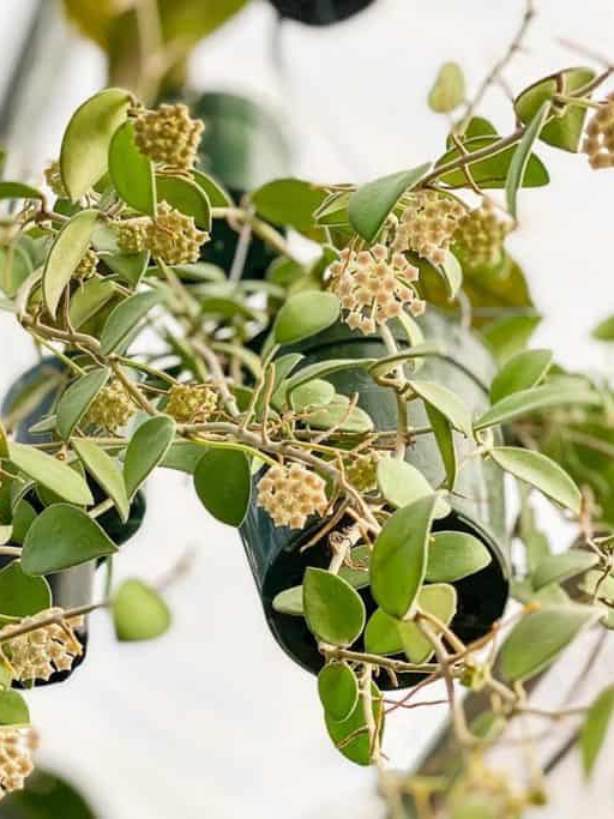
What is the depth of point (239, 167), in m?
2.132
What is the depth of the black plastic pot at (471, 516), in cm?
160.0
